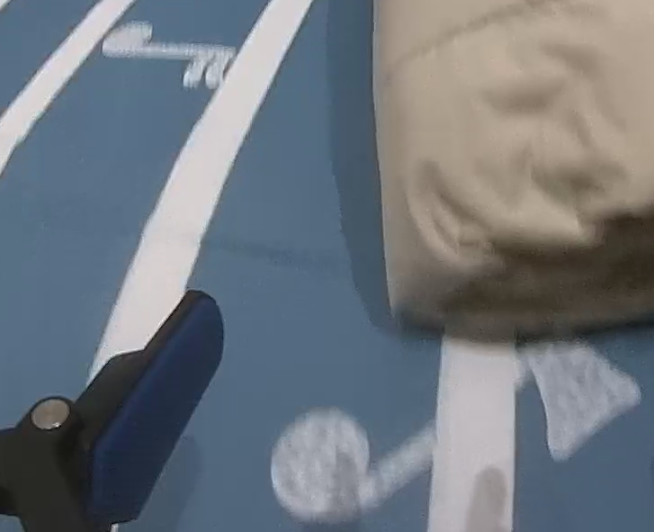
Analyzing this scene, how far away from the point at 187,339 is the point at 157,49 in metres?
0.267

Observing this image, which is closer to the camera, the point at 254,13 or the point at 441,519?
the point at 441,519

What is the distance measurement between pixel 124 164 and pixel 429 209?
164 mm

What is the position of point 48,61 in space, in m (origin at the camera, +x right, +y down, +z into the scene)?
(-0.189, -0.118, 0.313)

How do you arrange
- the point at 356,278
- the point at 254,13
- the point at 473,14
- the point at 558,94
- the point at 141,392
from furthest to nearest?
the point at 254,13 → the point at 356,278 → the point at 473,14 → the point at 558,94 → the point at 141,392

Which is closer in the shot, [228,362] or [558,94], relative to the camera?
[558,94]

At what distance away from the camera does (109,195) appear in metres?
0.256

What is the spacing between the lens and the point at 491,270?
0.174m

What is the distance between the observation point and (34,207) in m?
0.249

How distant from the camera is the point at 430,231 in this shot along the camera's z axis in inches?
7.12

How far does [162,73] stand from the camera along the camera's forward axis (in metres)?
0.301

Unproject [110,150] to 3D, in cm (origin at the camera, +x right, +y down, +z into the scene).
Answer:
(-11.5, -5.4, 27.1)

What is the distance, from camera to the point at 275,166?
0.853ft

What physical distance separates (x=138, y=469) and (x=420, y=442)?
127 millimetres

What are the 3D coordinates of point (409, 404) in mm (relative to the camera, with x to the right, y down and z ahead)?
(28, 51, 198)

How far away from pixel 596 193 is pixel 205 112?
0.206 metres

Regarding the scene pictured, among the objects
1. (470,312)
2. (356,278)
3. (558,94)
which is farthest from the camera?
(356,278)

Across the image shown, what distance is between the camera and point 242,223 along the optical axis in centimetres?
24.4

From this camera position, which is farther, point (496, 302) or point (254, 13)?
point (254, 13)

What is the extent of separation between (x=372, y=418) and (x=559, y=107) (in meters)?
0.125

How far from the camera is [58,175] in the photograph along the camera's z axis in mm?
261

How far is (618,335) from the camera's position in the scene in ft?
0.664

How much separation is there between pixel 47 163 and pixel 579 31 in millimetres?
259
